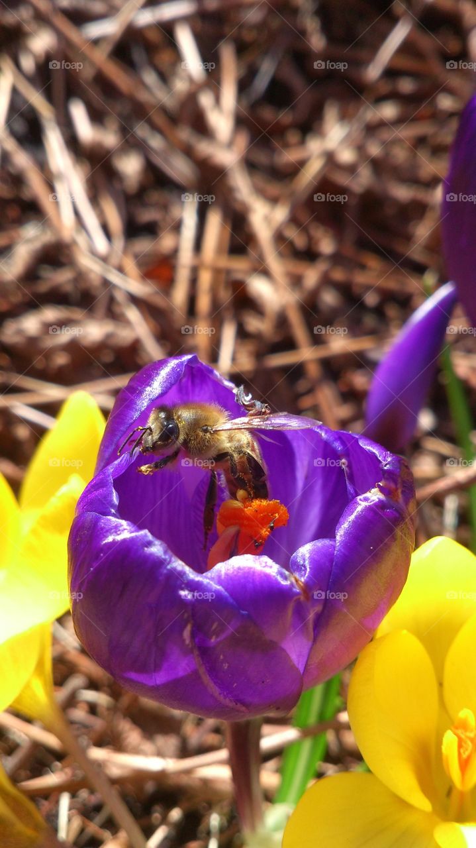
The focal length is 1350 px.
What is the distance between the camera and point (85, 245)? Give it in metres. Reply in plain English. Depth: 0.188 metres.
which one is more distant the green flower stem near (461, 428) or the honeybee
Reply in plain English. The farther one is the green flower stem.
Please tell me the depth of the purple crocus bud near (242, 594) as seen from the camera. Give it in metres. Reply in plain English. That's 0.093 metres.
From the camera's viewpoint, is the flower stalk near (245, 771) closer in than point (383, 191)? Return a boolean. true
